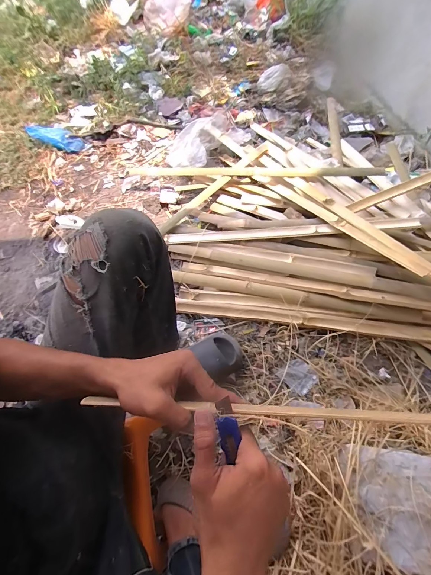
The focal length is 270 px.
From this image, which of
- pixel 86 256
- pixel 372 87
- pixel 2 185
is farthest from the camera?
pixel 372 87

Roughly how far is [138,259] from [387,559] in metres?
0.71

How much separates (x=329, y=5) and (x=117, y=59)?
1.19 m

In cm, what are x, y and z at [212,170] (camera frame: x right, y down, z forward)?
(-1.1, -42.5, 97.8)

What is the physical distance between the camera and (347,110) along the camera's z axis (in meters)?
1.36

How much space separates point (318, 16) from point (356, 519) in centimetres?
224.3

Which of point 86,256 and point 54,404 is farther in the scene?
point 54,404

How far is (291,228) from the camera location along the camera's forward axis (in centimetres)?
85.1

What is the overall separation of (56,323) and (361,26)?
184.5 cm

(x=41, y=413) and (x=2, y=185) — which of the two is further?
(x=2, y=185)

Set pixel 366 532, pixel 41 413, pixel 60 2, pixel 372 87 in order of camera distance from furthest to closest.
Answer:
pixel 60 2
pixel 372 87
pixel 366 532
pixel 41 413

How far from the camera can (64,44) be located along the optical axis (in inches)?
54.66

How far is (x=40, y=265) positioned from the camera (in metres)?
0.91

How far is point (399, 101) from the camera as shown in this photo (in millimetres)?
1201

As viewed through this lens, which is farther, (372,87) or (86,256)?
(372,87)

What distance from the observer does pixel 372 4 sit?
1267 millimetres

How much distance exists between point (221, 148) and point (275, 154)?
0.901 feet

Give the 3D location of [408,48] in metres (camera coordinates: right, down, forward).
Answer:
(0.794, -0.978, 1.104)

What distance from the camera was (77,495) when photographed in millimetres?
339

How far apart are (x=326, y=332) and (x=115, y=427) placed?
61.6 centimetres

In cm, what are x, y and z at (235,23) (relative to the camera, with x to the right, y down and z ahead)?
(12.3, -166.4, 169.6)

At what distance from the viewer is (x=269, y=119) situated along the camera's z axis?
1.34m

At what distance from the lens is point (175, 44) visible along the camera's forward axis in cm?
144.6
